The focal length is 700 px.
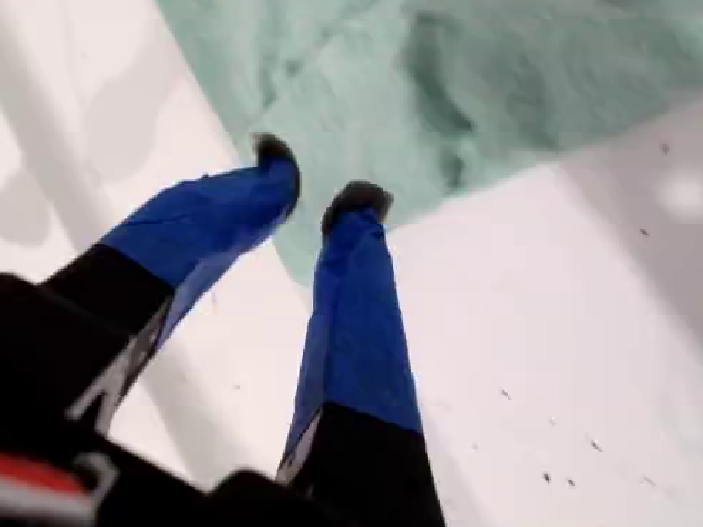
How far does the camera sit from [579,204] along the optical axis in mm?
233

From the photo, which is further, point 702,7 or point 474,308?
point 474,308

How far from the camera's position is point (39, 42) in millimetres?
361

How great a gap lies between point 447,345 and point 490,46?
122 mm

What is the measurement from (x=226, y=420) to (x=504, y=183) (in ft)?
0.746

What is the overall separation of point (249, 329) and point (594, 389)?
0.172 m

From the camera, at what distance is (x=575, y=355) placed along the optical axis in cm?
25.4

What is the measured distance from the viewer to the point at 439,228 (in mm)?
268

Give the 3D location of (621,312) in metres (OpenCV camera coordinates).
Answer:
(0.090, 0.017, 0.239)

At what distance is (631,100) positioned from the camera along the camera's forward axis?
20.4 cm

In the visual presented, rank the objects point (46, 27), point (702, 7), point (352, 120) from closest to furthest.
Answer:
point (702, 7) < point (352, 120) < point (46, 27)

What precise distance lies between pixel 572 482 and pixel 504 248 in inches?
3.87

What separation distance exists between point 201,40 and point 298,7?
0.200ft

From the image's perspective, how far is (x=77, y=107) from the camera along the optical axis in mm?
364

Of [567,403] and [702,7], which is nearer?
[702,7]

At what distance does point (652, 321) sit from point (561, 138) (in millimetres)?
68

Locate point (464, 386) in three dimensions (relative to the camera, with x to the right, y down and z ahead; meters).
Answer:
(0.046, 0.051, 0.288)

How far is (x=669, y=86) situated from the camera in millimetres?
199

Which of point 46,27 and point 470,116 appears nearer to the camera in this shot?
point 470,116

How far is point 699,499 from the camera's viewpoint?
0.820ft

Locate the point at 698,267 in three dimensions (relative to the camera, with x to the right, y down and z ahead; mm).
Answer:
(106, 1, 220)

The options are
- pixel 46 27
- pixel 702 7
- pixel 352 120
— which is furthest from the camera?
pixel 46 27

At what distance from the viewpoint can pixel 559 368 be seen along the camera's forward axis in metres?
0.260
